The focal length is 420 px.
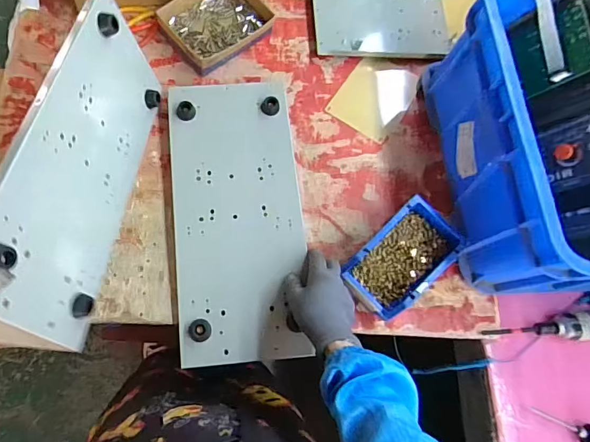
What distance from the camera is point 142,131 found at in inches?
25.74

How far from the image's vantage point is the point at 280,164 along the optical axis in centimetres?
68.4

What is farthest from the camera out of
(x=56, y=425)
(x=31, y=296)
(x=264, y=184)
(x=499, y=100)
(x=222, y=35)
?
(x=56, y=425)

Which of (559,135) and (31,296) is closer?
(31,296)

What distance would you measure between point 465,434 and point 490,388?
0.107 metres

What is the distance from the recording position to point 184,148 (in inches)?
26.18

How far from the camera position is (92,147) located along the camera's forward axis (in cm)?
52.5

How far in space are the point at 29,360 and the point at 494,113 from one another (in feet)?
4.610

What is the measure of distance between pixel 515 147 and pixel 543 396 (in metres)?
0.379

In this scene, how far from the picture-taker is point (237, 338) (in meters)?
0.601

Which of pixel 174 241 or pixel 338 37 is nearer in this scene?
pixel 174 241

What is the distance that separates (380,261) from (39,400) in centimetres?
118.0

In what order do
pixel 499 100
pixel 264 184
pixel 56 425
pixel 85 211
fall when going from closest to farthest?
pixel 85 211 → pixel 499 100 → pixel 264 184 → pixel 56 425

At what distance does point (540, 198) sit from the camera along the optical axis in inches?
21.32

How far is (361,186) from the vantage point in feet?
2.385

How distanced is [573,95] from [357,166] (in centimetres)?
29.4

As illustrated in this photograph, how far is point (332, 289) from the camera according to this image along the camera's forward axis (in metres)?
0.577

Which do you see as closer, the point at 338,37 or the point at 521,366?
the point at 521,366

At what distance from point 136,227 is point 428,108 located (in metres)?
0.536

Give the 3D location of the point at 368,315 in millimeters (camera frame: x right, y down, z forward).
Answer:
(105, 141, 660)

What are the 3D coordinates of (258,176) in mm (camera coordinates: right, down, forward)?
(-60, -71, 673)

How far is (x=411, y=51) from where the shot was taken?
0.794m

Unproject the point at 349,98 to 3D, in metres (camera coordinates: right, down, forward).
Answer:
(0.092, -0.217, 0.768)
